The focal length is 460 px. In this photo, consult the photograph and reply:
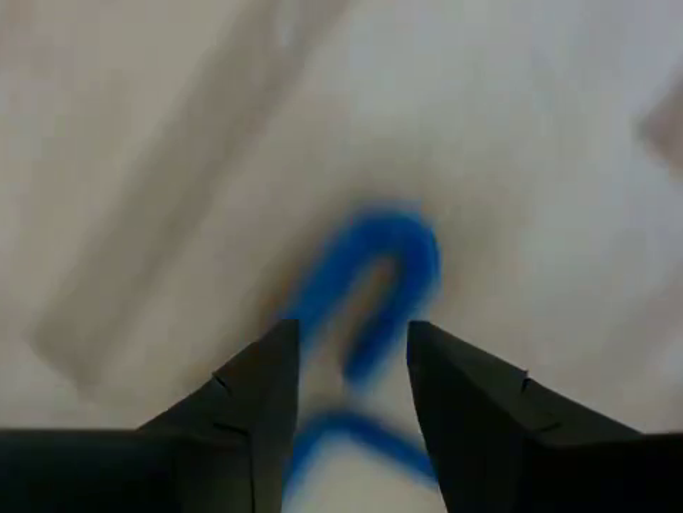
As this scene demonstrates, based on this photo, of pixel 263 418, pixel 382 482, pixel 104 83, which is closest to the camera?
pixel 263 418

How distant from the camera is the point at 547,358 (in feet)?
0.399

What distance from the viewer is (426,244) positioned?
11.5cm

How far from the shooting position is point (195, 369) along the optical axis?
122 millimetres

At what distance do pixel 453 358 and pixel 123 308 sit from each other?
86 mm

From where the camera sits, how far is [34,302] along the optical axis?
0.119 meters

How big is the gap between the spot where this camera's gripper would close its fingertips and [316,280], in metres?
0.018

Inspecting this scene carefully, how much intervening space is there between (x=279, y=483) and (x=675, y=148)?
0.374ft

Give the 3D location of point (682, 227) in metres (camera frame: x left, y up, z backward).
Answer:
(-0.081, 0.007, -0.115)

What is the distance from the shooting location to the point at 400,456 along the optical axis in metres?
0.126

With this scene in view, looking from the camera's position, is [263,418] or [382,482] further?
[382,482]

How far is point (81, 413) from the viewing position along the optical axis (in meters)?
0.125

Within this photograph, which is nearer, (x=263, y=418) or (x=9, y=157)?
(x=263, y=418)

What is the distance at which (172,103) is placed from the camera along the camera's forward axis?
10.9 cm

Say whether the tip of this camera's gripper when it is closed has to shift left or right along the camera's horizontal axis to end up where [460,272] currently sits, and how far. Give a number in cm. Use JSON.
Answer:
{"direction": "right", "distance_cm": 2.7}

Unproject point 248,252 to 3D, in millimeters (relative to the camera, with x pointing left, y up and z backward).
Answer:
(24, 1, -116)

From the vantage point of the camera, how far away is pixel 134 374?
0.402ft

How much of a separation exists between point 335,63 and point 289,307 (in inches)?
2.37

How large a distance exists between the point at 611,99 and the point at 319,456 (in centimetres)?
11.5

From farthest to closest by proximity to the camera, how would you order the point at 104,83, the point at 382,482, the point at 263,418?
the point at 382,482, the point at 104,83, the point at 263,418

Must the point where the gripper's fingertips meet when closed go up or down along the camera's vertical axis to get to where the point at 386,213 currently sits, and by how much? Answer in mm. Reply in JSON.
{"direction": "up", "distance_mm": 31}

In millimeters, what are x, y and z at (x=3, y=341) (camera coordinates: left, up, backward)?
(94, -24, -120)

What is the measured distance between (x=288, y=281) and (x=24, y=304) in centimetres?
7.3

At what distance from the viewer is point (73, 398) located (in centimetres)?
12.4

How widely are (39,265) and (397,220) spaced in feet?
0.311

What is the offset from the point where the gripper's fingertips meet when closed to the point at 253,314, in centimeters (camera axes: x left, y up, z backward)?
(2.5, 0.5, -1.0)

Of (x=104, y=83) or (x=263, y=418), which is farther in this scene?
(x=104, y=83)
